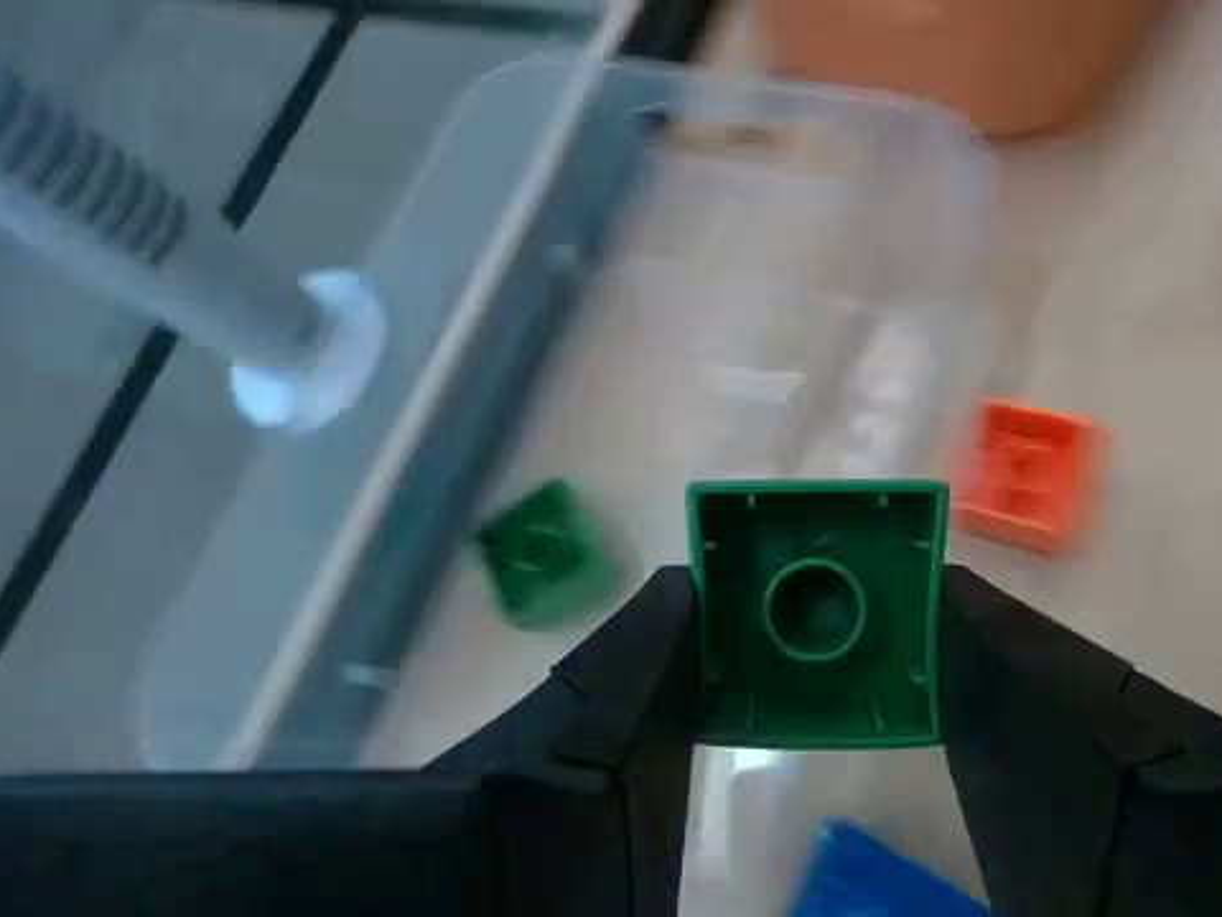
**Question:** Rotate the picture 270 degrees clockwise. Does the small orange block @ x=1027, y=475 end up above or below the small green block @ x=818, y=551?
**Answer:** above

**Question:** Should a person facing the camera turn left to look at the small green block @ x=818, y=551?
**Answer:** yes

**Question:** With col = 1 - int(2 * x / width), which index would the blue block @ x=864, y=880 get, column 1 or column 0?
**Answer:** column 0

